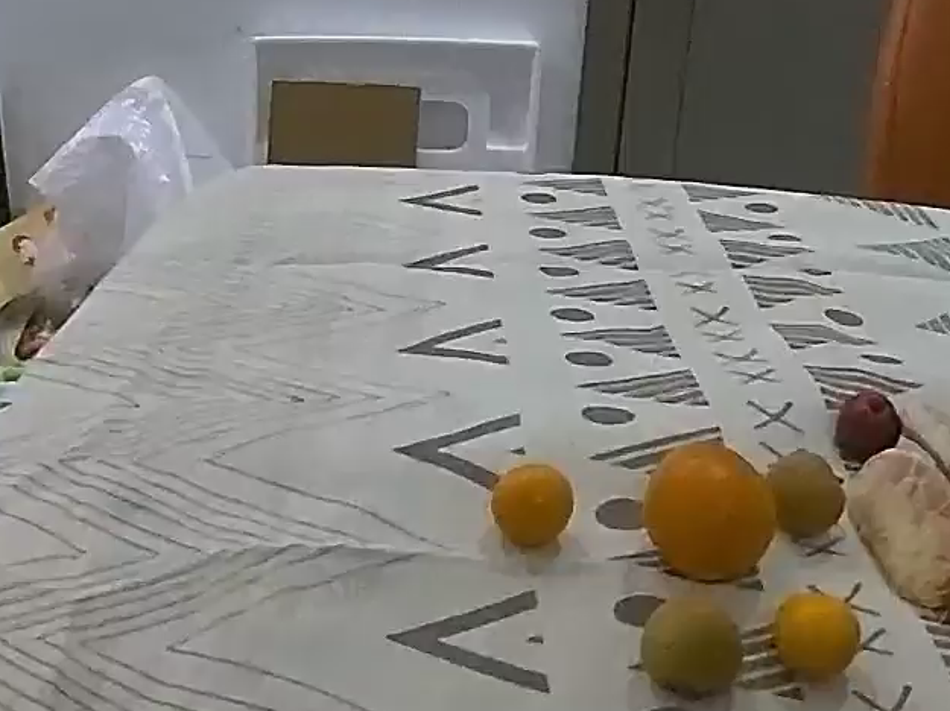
Between the small orange near (x=704, y=500) and the red fruit near (x=865, y=424), the lens is nearest to the small orange.
The range from the camera to the small greenish-brown round fruit near (x=687, y=644) is 30.0 cm.
The true width of the small greenish-brown round fruit near (x=687, y=644) is 2.7 cm.
For the small orange near (x=704, y=500), the width is 4.1 cm.
